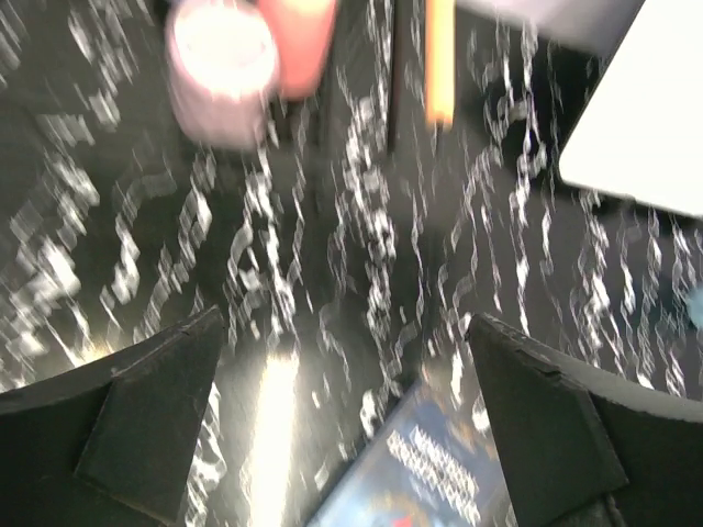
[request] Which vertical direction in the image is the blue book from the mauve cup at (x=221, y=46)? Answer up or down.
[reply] down
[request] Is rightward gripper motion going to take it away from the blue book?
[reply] no
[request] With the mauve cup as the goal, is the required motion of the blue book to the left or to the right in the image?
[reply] left
